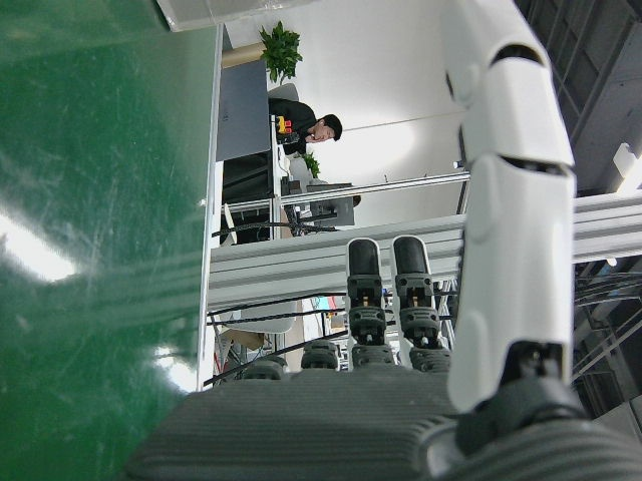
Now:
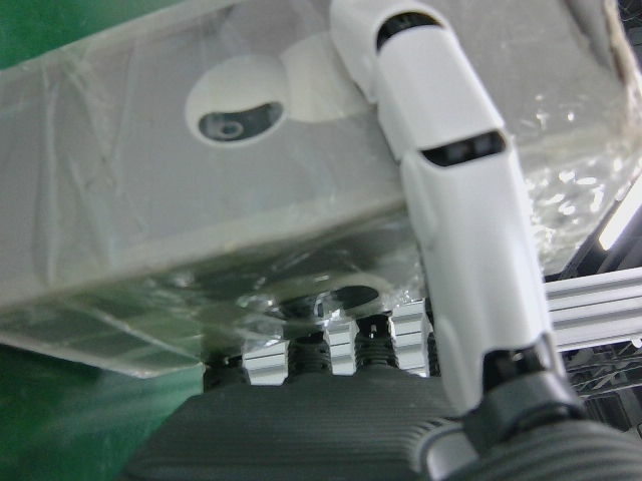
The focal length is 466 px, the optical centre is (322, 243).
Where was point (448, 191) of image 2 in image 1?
moved
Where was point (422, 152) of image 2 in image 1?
moved
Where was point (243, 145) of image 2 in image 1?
out of view
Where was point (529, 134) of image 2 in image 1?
out of view
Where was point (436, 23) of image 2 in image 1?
moved
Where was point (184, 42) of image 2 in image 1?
out of view
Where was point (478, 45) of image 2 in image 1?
out of view
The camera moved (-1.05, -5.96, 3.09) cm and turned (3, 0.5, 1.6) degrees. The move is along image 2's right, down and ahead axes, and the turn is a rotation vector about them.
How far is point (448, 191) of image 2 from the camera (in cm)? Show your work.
Same point in image 1: it moved, so can't triangulate
Estimated depth: about 8.4 cm
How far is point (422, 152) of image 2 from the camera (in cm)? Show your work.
Same point in image 1: it moved, so can't triangulate
Estimated depth: about 8.8 cm
